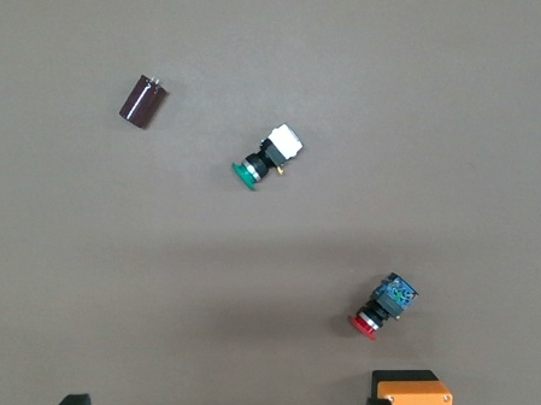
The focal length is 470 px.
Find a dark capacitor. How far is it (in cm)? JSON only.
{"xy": [137, 110], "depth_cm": 51.1}
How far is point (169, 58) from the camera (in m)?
0.524
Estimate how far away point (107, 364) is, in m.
0.582
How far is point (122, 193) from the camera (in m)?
0.549
